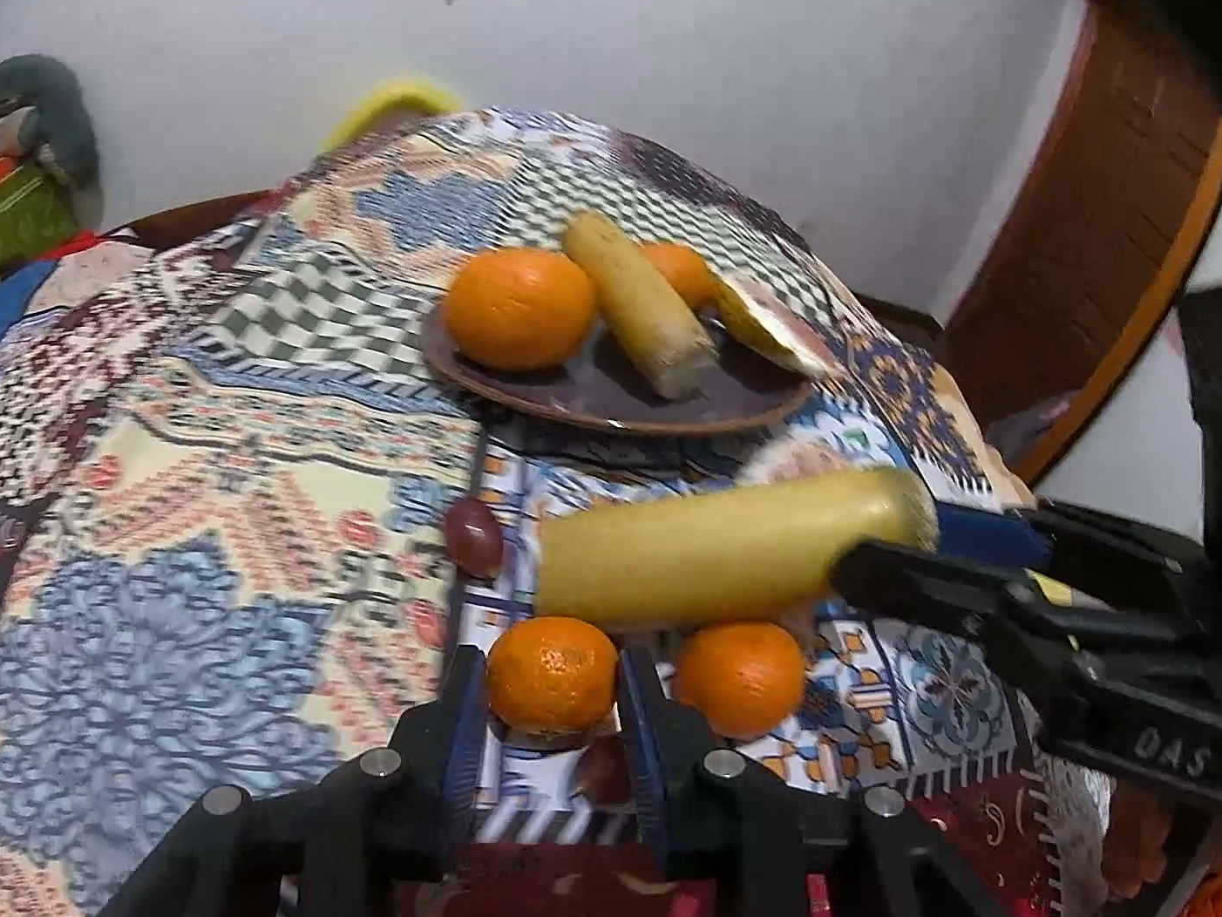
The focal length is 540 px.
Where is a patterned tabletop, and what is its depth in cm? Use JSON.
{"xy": [206, 504], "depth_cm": 15.6}
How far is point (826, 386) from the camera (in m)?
0.27
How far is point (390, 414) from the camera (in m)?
0.20
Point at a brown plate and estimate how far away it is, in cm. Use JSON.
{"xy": [623, 401], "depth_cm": 22.7}
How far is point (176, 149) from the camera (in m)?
0.85
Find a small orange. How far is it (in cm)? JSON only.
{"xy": [552, 675], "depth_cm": 11.5}
